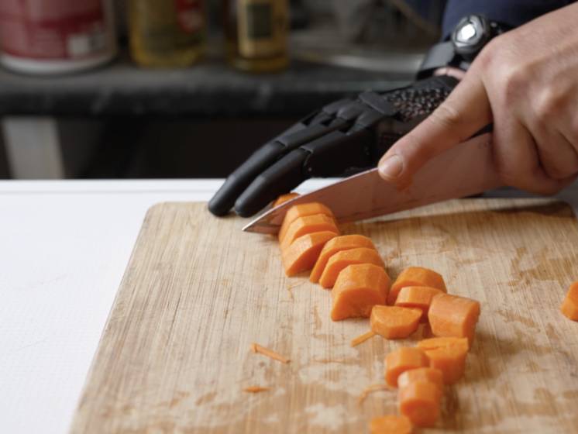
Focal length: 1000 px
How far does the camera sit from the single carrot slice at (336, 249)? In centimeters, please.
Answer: It's about 56.5 centimeters away.
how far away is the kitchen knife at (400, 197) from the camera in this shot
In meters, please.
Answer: That's 0.628 meters.
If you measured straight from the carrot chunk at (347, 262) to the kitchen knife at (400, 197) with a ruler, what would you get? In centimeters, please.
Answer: 8.5 centimeters or so.
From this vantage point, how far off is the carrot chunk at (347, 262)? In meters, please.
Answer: I'd estimate 0.557 meters.
